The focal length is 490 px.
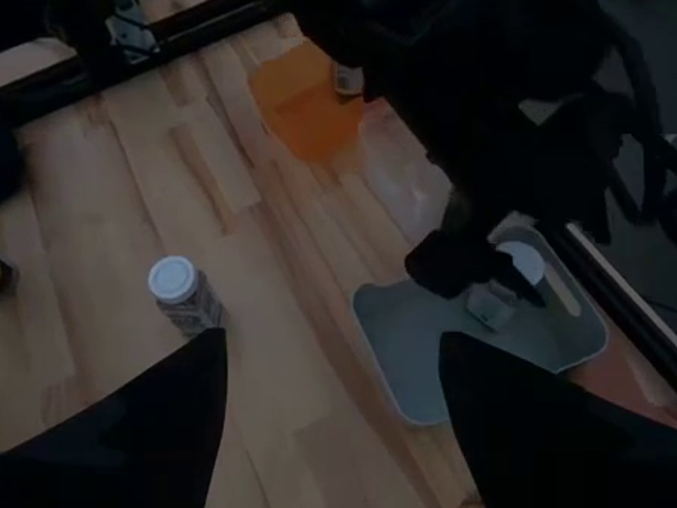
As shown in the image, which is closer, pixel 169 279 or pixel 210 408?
pixel 210 408

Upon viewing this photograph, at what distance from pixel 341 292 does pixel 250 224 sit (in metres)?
0.144

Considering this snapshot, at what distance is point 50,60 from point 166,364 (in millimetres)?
855

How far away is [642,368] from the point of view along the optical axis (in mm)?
502

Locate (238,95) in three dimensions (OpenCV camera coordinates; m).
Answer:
(-0.145, -0.227, 0.706)

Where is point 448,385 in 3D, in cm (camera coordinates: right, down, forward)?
(2.2, 2.7, 10.5)

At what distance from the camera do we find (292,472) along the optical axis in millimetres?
464

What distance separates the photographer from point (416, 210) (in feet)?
1.978

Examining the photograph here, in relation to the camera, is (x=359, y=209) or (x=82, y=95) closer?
(x=359, y=209)

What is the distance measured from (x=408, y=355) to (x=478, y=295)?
0.091 metres

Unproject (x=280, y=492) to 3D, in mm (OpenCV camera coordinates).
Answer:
(-55, 223, 456)

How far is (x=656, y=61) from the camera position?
180.2 cm

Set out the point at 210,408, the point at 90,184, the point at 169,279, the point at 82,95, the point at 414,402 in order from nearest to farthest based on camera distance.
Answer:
the point at 210,408 → the point at 169,279 → the point at 414,402 → the point at 90,184 → the point at 82,95

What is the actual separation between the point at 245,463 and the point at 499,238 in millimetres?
329

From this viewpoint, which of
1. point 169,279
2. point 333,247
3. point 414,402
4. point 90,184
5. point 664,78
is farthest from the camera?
point 664,78

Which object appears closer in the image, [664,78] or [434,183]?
[434,183]

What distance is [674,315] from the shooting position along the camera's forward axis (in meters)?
1.398

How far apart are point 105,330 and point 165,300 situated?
14.8cm

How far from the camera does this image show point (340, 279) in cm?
56.2

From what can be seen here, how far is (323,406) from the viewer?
0.494 metres

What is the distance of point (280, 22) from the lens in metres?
0.775

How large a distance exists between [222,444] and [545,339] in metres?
0.338

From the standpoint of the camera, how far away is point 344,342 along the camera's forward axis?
52.6 centimetres
